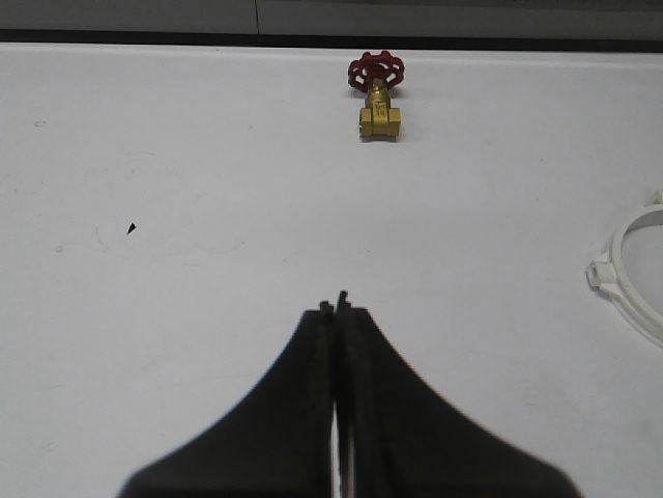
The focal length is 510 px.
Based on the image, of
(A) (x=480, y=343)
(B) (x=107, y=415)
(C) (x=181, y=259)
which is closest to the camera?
(B) (x=107, y=415)

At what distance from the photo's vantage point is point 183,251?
0.382 meters

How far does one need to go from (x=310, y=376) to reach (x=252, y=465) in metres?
0.027

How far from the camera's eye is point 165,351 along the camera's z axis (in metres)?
0.337

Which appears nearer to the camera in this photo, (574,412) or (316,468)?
(316,468)

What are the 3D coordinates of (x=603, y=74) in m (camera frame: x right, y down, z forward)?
(0.275, -0.154, 0.519)

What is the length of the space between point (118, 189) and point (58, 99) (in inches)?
5.23

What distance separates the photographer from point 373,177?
430mm

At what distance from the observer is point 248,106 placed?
1.565 feet

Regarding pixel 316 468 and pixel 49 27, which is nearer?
pixel 316 468

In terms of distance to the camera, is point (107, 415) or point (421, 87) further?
point (421, 87)

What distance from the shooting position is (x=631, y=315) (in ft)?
1.163

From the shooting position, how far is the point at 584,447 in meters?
0.308

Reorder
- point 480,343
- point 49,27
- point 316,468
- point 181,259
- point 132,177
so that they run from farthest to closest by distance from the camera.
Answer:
point 49,27 → point 132,177 → point 181,259 → point 480,343 → point 316,468

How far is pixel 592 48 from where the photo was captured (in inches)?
21.42

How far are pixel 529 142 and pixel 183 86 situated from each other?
0.327m

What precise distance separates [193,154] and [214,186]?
4.2 cm

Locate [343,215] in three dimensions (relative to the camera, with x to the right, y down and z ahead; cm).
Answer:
(0.9, -0.9, 40.7)

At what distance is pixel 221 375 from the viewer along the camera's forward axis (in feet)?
1.077

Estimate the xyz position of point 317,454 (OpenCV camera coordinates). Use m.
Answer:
(-0.002, 0.029, 0.064)

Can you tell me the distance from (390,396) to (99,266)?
1.127 feet

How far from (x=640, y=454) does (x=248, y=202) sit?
315mm

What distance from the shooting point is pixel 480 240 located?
1.297 feet
